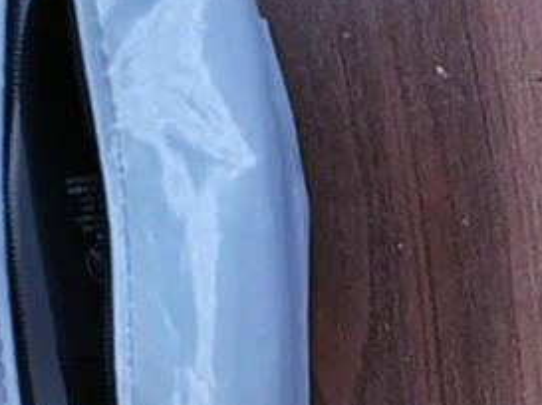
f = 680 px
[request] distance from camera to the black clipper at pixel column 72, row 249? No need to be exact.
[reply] about 4 inches
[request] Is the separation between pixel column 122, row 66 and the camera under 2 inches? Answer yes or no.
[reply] no
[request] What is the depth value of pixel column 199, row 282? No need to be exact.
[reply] about 4 inches
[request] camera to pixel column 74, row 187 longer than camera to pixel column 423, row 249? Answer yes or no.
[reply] no
